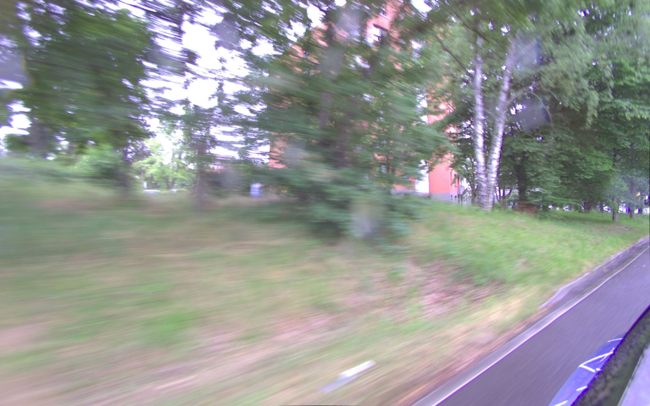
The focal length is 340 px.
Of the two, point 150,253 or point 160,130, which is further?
point 160,130

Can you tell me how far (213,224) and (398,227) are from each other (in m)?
3.47

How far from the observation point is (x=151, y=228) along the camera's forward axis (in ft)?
17.4

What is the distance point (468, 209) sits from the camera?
12.3 m

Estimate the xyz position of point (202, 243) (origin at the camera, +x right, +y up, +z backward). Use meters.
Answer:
(-1.86, -0.68, -5.30)

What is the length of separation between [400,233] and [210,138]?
12.7 ft

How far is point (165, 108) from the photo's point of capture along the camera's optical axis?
4.65 m

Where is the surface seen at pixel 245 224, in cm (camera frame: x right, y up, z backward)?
(-140, -46, -621)

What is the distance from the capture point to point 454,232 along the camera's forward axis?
8.86 metres

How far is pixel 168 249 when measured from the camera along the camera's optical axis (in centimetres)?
496

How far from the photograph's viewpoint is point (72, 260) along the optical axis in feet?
14.0

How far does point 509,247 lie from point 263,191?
580cm

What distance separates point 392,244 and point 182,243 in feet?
13.4

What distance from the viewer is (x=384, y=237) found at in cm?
734

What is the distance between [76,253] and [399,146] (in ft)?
19.5

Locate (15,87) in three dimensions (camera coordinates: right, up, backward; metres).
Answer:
(-5.47, 1.93, -6.03)

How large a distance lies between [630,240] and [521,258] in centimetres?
813

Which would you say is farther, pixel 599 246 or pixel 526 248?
pixel 599 246

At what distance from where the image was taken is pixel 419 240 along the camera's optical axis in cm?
734

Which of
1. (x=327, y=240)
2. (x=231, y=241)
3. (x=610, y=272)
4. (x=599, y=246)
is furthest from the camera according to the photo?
(x=599, y=246)

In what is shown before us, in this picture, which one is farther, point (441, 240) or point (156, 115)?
point (441, 240)

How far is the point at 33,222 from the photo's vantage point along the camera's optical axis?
4.63 meters

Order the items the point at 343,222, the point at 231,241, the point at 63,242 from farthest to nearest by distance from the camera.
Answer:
1. the point at 343,222
2. the point at 231,241
3. the point at 63,242
